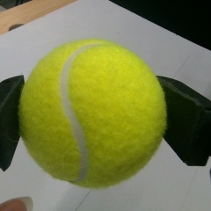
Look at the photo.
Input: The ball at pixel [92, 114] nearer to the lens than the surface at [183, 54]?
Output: yes
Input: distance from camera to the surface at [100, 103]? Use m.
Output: It's 0.071 meters away.
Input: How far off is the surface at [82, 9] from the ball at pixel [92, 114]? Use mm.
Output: They're about 469 millimeters apart.
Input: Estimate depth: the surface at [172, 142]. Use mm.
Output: That's 100 millimeters.
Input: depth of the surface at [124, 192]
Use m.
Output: I'd say 0.226 meters.
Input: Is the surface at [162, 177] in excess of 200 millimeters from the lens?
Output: yes
